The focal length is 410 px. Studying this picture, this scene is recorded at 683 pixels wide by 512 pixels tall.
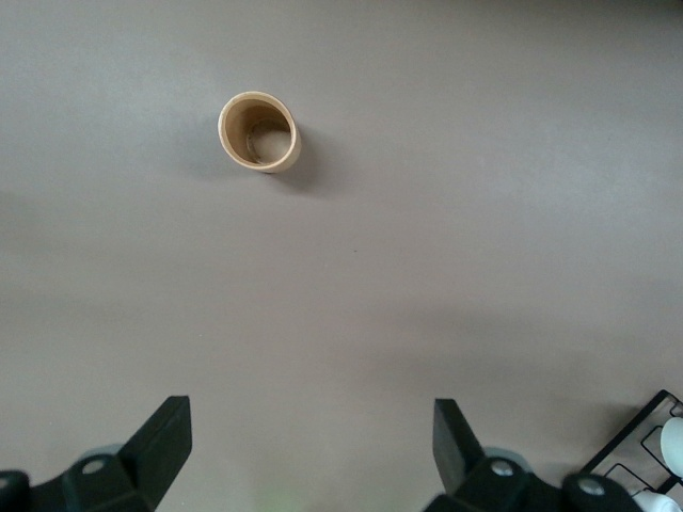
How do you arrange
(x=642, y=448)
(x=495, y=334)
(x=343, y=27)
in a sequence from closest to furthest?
(x=343, y=27)
(x=495, y=334)
(x=642, y=448)

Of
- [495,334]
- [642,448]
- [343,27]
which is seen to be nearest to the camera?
[343,27]

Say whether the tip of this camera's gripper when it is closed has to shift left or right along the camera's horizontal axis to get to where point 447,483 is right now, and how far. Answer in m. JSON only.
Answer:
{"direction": "right", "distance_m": 0.043}

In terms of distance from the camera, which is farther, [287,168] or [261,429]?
[261,429]

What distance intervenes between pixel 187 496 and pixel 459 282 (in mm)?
545

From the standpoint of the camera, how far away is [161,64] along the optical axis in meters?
0.538

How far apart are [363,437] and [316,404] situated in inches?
3.68

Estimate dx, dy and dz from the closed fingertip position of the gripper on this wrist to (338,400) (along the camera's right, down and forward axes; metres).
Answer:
(0.002, 0.160, 0.469)

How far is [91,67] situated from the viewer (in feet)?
1.757

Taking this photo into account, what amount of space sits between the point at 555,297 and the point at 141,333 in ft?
2.023

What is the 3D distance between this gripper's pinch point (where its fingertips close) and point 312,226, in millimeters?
434

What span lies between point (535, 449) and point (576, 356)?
16.7 centimetres

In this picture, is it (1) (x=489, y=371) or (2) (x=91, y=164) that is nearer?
(2) (x=91, y=164)

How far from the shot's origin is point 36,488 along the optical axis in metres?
0.105

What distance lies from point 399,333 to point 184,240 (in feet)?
1.113

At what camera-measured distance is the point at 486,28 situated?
547 mm

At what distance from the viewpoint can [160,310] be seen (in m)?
0.596

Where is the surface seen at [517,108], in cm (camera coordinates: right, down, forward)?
(23.9, -20.7, 56.7)

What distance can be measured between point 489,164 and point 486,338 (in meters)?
0.258

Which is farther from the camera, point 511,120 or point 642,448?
point 642,448

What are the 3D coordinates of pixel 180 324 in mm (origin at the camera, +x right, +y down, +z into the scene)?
(-238, 98, 601)

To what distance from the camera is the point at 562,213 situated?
23.46 inches

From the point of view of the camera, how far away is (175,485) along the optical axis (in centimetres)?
64.9

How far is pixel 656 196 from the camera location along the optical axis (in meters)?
0.597

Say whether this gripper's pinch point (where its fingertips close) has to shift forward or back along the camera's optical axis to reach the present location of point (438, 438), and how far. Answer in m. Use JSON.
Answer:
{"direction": "back", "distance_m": 0.022}

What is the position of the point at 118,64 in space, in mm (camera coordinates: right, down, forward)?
(-295, -253, 536)

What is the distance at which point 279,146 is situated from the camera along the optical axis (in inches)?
21.76
